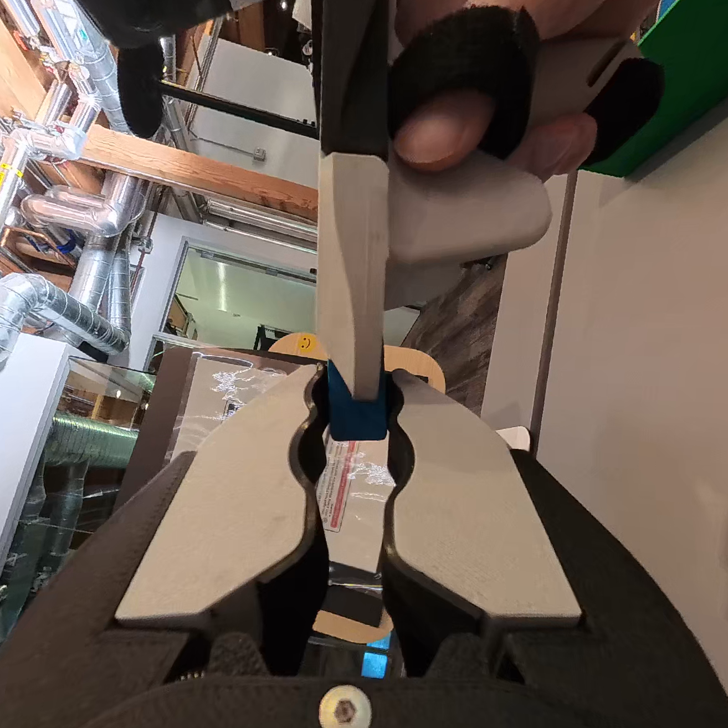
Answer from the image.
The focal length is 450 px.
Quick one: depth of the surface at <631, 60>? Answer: About 150 mm
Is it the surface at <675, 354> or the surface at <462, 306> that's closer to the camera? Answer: The surface at <675, 354>
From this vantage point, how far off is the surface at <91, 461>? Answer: About 4133 mm
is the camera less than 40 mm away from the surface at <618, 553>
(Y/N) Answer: N
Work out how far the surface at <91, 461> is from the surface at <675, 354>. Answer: About 4814 mm
